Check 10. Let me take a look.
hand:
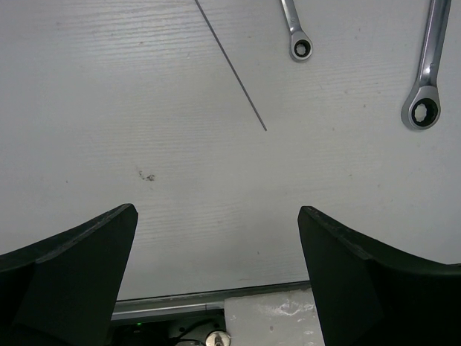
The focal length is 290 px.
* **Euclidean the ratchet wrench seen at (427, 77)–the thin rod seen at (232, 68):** 200 millimeters
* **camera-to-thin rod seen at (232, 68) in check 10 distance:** 284 millimeters
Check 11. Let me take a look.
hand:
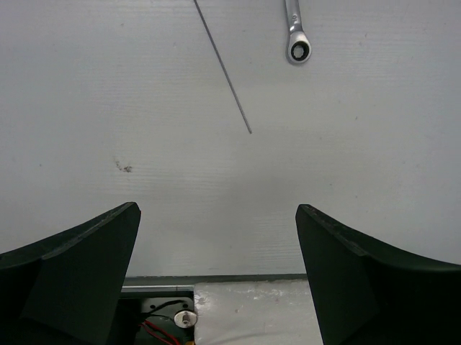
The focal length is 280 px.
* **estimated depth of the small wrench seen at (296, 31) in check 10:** 278 millimeters
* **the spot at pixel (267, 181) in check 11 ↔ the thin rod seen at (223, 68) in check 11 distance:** 120 millimeters
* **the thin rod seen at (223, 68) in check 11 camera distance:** 253 millimeters
